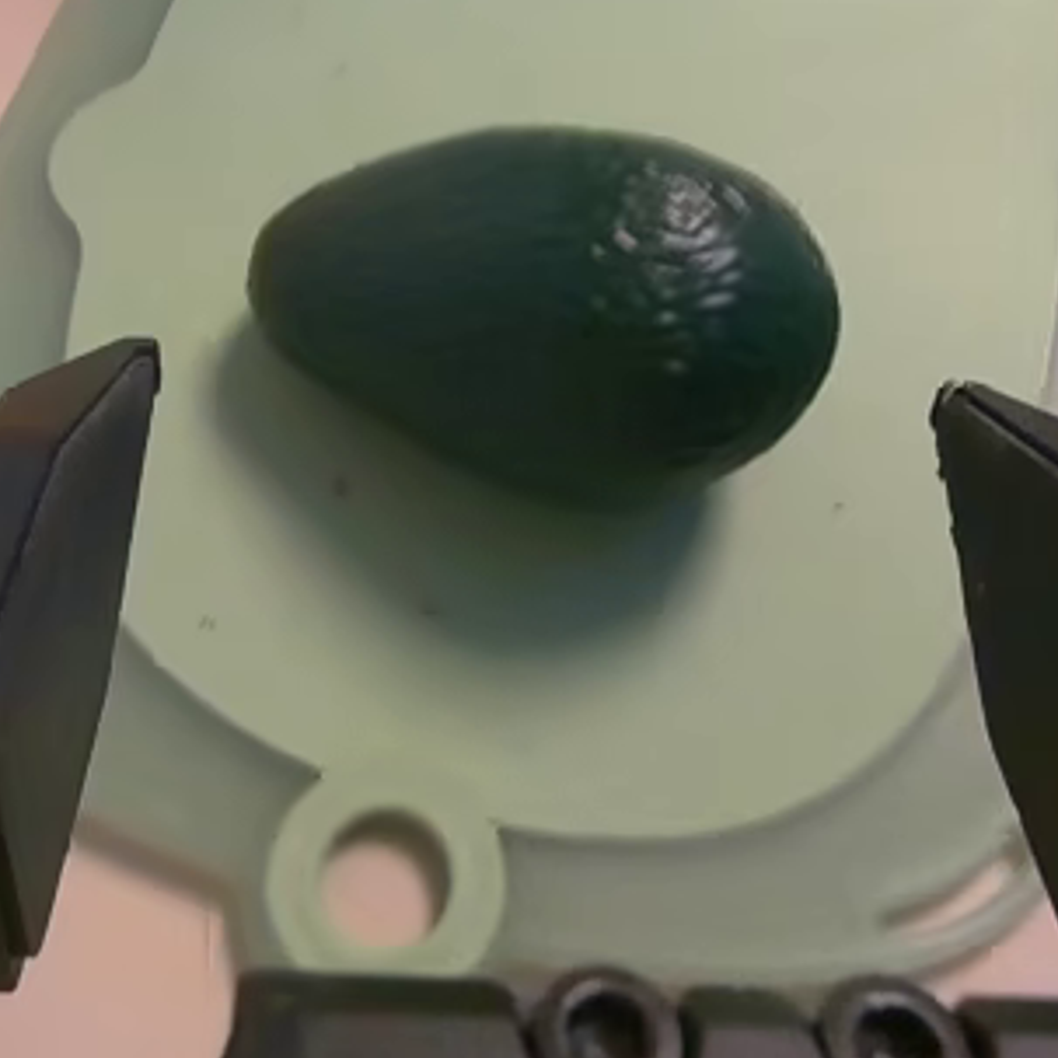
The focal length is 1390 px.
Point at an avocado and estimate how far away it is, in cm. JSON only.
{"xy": [591, 316], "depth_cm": 18.9}
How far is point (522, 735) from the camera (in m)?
0.22
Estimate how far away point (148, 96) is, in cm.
28.1
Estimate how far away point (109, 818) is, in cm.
21.8
